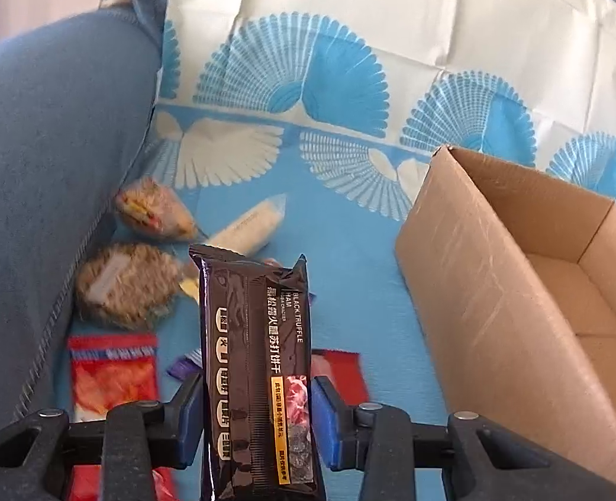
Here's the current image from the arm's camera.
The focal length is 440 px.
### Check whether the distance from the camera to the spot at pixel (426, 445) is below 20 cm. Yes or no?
yes

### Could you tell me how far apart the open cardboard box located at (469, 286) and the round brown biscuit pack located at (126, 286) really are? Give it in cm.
26.0 cm

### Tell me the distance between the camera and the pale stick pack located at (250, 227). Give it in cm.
37.3 cm

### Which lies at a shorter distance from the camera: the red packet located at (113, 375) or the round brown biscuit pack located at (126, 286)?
the red packet

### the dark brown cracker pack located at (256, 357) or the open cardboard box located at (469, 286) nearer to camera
the dark brown cracker pack

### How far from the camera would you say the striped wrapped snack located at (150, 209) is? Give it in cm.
34.7 cm

